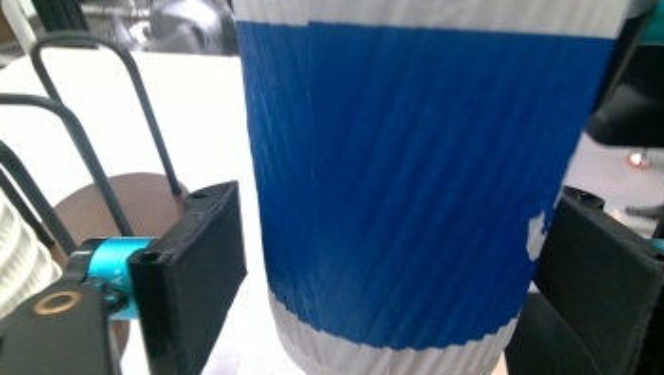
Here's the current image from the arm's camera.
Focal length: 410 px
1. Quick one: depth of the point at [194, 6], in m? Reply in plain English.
Along the camera's viewing axis, the point at [194, 6] is 1.825 metres out.
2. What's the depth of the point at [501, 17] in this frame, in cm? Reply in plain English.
The camera sees the point at [501, 17] at a depth of 6.1 centimetres.
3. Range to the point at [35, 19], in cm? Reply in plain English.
The distance from the camera to the point at [35, 19] is 199.9 centimetres.
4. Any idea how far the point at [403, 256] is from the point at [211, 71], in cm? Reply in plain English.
The real-world distance between the point at [403, 256] and the point at [211, 71] is approximately 51.8 centimetres.
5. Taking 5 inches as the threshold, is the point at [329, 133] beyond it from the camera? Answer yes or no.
No
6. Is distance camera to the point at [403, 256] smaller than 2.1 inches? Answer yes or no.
No
